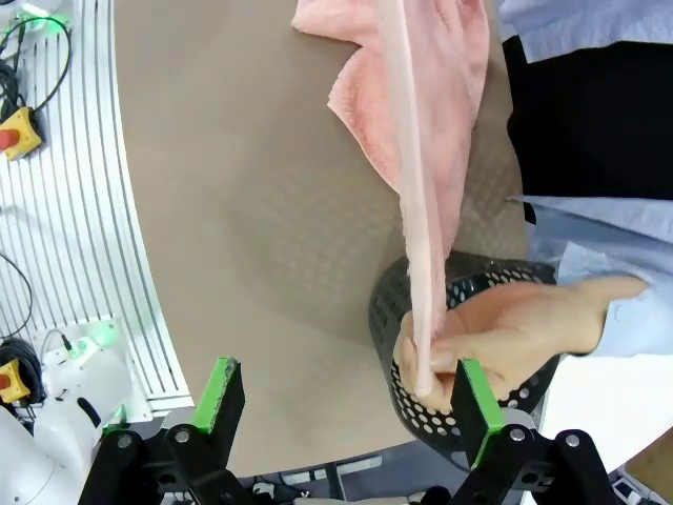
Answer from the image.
Estimate depth: the spot at (161, 98). Roughly is fine. Write numbers in words.
four hundred fifty millimetres
Is the gap between the camera and the spot at (226, 242) smaller than 300 millimetres? (yes/no)
no
I'm checking: the spot at (335, 396) further than 900 millimetres from the camera? (yes/no)
no
Measure how far the spot at (307, 286) and the spot at (286, 322) are from each other. Roughly is fine. Write numbers in words.
sixty-three millimetres
how far away is the spot at (307, 286) from the camera in this shot
Roughly is fine. Write numbers in words.
five hundred forty-one millimetres
For the spot at (529, 394) and the spot at (286, 322), which is farther from the camera?
the spot at (286, 322)
Is the spot at (589, 102) nearer than 200 millimetres to the camera or not? (yes/no)
no
